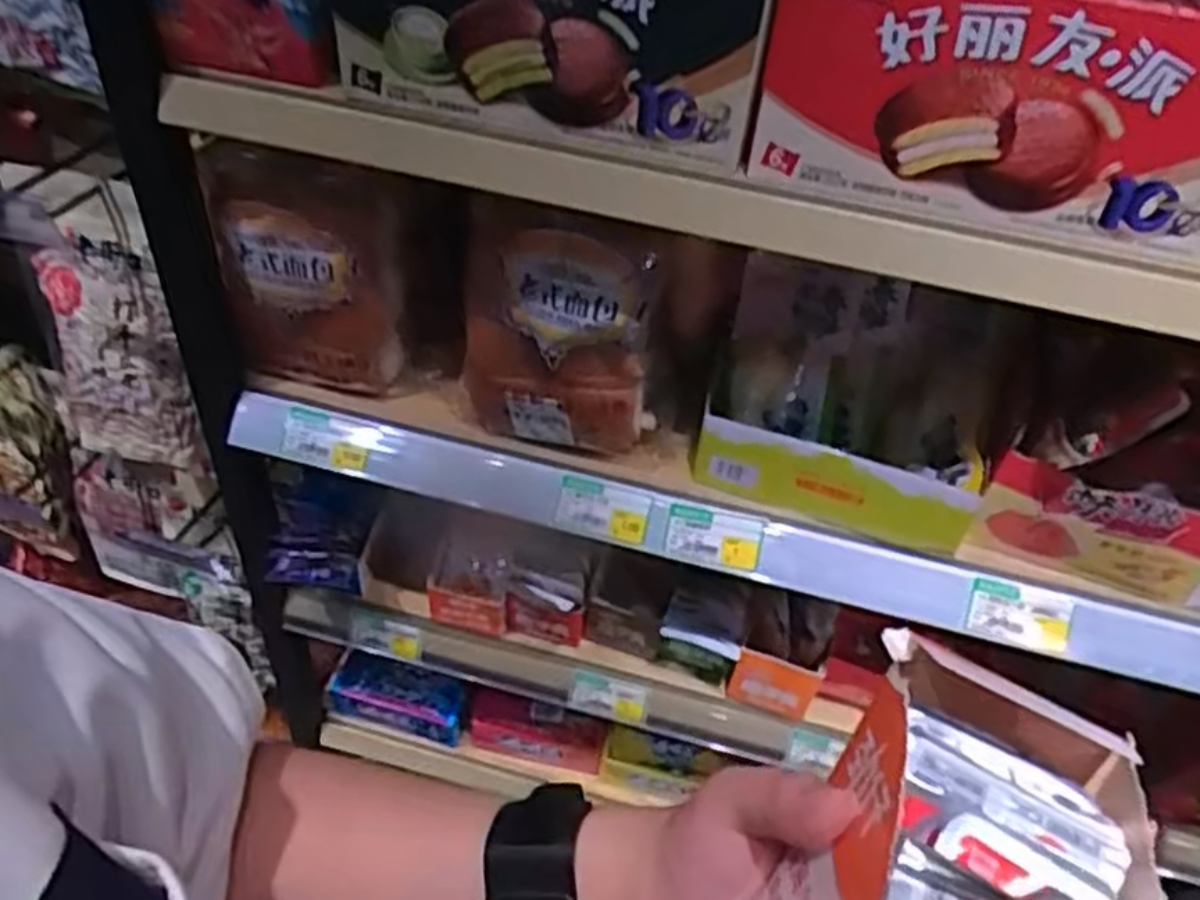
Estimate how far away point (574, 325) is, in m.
0.641
